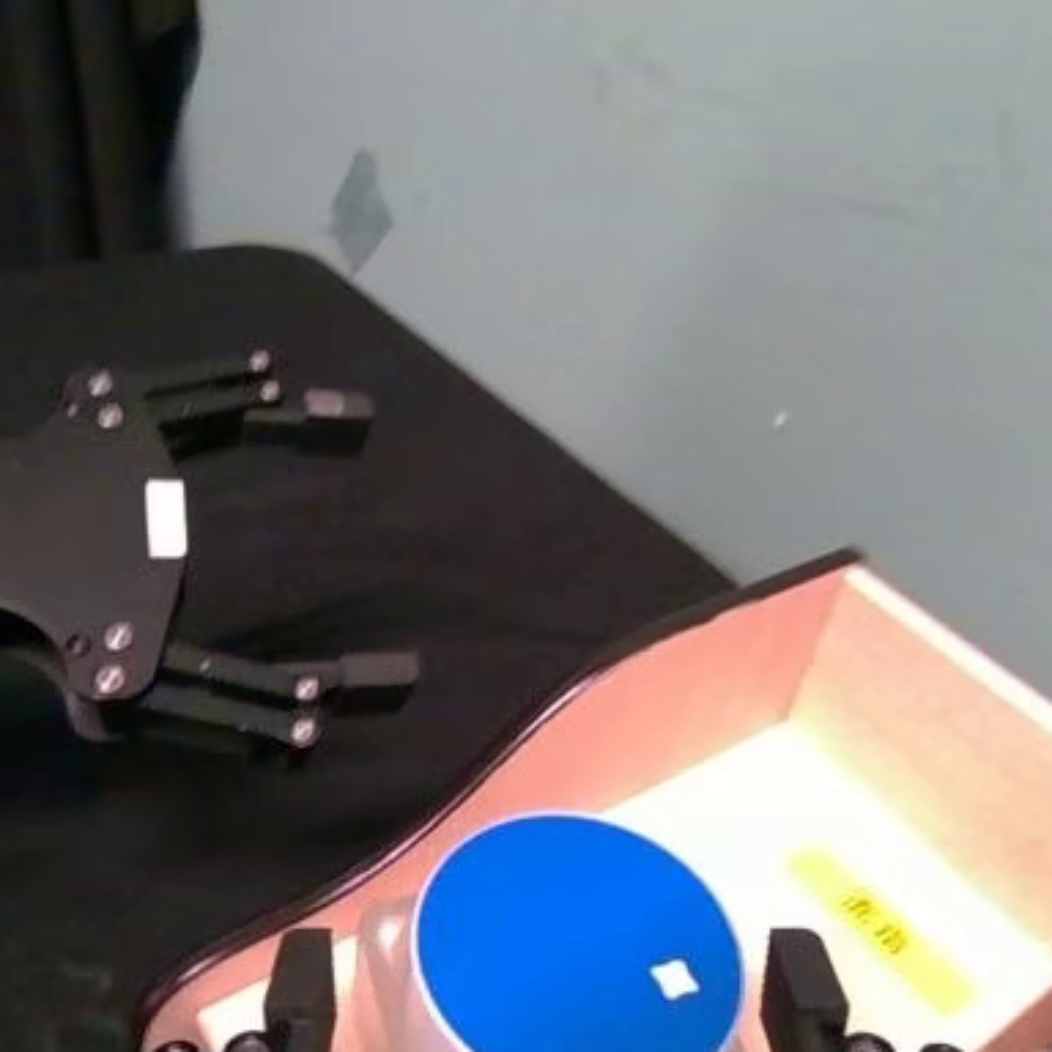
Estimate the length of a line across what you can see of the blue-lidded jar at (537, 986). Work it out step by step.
Real span ≈ 4.7 cm
Edges: (406, 986), (743, 986)
Apparent span = 743 − 406 = 337 px
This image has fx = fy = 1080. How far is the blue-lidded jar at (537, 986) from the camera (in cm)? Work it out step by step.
Distance from the camera = focal length × real span ÷ apparent span = 1080 × 4.7 ÷ 337 = 15.1 cm
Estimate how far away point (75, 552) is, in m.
0.238
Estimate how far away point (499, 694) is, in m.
0.418
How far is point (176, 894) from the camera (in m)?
0.330
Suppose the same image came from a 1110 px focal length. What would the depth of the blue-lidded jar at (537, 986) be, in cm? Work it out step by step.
Distance from the camera = focal length × real span ÷ apparent span = 1110 × 4.7 ÷ 337 = 15.5 cm
